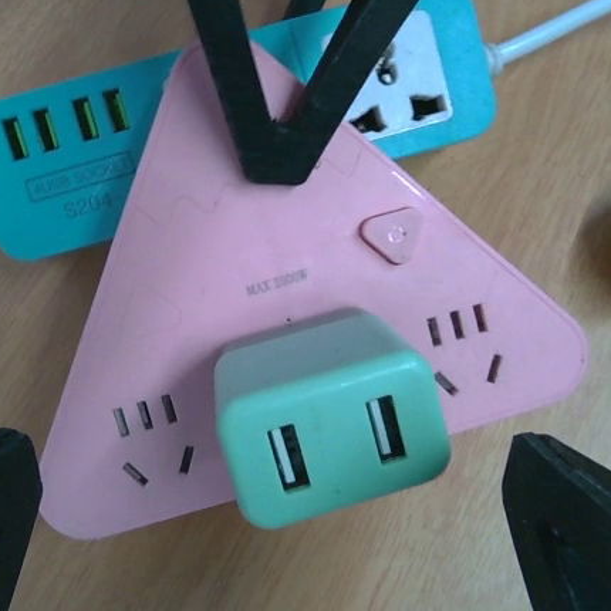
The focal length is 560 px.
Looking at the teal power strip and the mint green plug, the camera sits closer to the mint green plug.
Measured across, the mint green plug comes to 39 mm.
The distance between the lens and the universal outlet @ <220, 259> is 143 mm.
